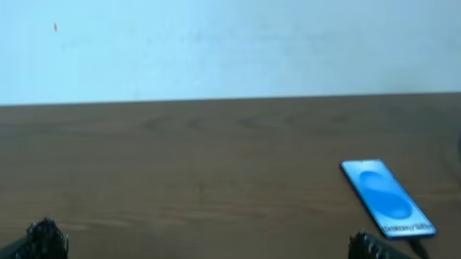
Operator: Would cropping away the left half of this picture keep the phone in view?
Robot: yes
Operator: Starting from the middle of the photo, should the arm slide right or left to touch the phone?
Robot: right
